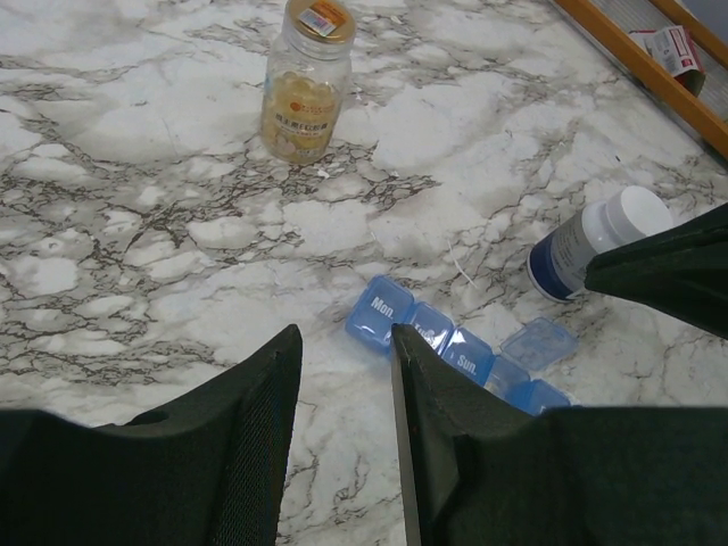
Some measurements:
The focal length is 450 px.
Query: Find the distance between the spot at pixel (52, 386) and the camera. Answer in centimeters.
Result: The spot at pixel (52, 386) sits 21.1 cm from the camera.
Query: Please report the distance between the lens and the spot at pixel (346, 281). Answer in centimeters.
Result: The spot at pixel (346, 281) lies at roughly 28.2 cm from the camera.
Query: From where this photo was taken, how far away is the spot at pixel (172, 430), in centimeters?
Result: The camera sees the spot at pixel (172, 430) at a depth of 6.3 cm.
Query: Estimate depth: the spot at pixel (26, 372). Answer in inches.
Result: From the lens, the spot at pixel (26, 372) is about 8.3 in away.
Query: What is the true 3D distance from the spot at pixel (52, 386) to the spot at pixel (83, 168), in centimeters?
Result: Going straight from the spot at pixel (52, 386) to the spot at pixel (83, 168) covers 12.7 cm.
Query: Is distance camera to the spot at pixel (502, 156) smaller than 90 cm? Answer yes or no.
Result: yes
